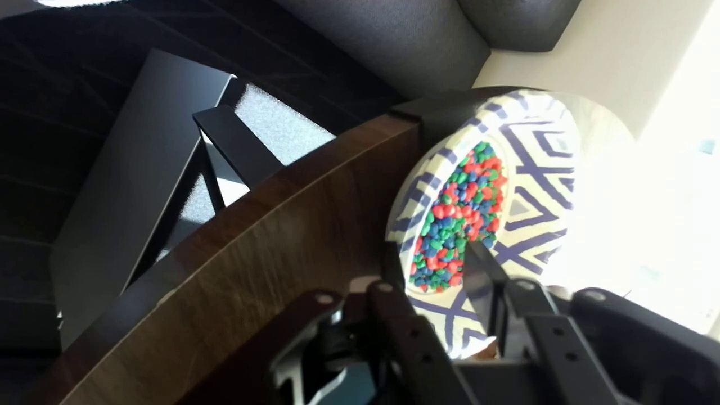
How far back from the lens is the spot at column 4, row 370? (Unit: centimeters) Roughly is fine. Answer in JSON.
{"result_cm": 90}
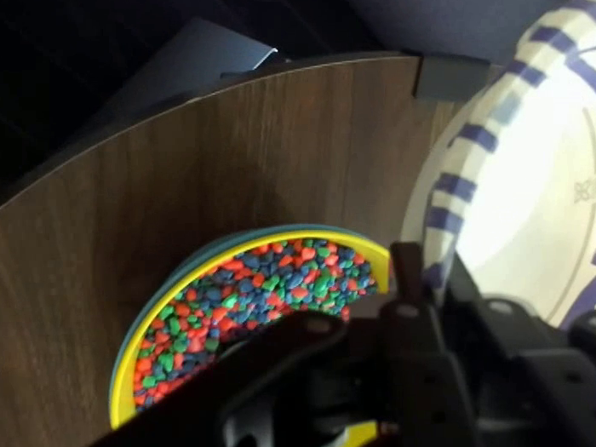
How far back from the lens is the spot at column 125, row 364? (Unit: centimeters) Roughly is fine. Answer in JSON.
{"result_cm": 31}
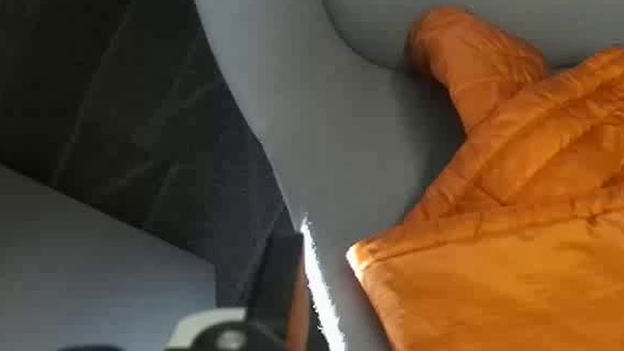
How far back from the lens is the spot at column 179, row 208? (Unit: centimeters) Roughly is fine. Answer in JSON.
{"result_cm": 118}
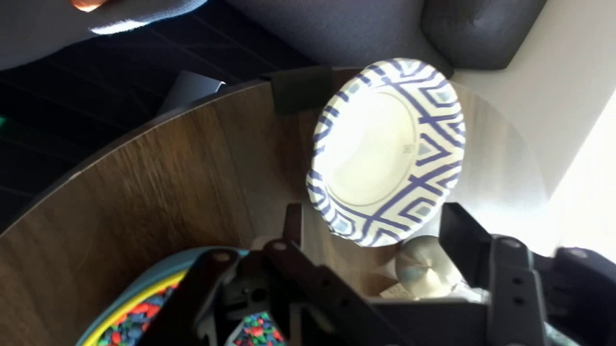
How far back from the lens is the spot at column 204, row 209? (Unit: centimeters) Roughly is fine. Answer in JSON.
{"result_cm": 26}
